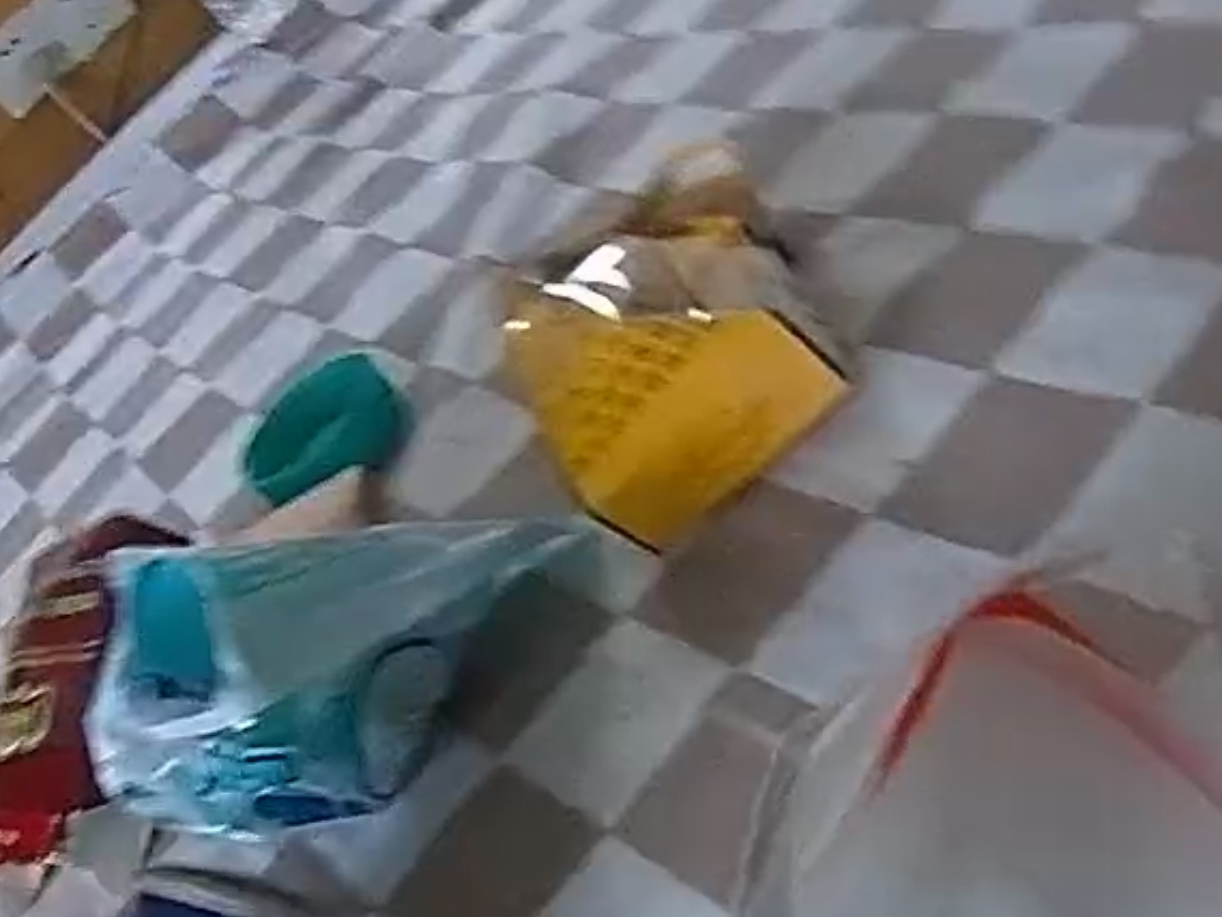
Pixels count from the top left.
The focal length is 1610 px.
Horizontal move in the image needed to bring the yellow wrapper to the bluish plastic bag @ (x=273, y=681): left.
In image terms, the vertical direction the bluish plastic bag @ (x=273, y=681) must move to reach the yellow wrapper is up.
